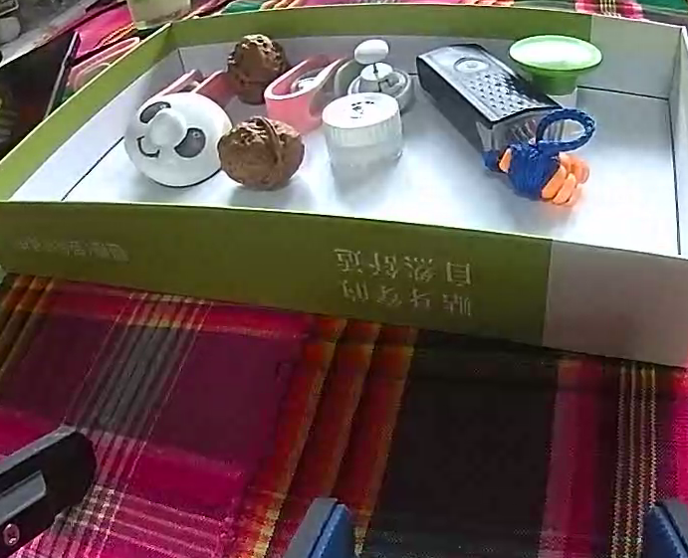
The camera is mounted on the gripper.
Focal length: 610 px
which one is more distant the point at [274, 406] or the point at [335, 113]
the point at [335, 113]
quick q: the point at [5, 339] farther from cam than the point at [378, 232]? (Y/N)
Y
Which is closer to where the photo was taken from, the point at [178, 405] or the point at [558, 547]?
the point at [558, 547]
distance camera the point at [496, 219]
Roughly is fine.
roughly 0.18 metres
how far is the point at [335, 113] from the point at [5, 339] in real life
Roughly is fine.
roughly 0.14 metres
